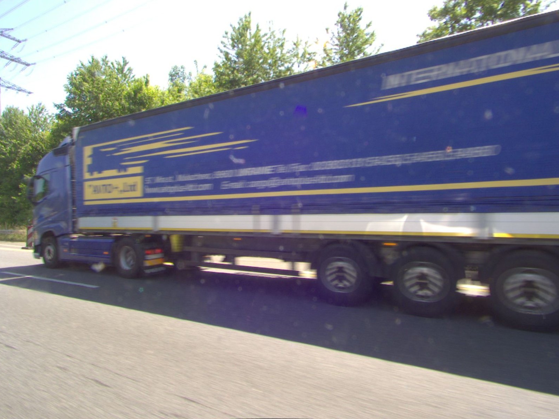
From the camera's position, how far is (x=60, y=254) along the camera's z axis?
10271 millimetres

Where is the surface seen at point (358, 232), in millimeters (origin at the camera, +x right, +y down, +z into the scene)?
(1289, 360, 5608)

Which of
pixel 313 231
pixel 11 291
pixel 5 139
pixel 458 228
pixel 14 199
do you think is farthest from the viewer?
pixel 5 139

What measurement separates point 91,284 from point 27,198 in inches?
1213

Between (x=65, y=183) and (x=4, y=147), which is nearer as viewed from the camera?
(x=65, y=183)

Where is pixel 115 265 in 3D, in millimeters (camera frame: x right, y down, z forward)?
(-4394, 1450, 9010)

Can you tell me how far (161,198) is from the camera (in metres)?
8.01

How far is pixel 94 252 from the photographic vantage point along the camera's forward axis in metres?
9.37

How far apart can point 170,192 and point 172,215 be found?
53 cm

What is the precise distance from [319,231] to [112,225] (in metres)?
5.91

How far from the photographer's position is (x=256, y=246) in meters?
7.27

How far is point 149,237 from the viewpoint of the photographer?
29.9 ft

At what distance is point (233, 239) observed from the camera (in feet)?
24.7

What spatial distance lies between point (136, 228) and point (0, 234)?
25.8 metres

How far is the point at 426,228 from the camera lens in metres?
5.38

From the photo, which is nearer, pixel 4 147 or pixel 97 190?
pixel 97 190

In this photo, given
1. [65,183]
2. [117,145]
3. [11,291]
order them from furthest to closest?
1. [65,183]
2. [117,145]
3. [11,291]

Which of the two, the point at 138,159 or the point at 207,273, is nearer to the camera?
the point at 138,159

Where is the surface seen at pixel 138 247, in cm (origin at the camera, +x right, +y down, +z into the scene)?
(-355, 93, 855)

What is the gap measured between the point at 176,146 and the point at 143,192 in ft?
4.99

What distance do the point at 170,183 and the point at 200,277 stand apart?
2452mm

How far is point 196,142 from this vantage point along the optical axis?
24.4 ft

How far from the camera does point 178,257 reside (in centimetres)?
881
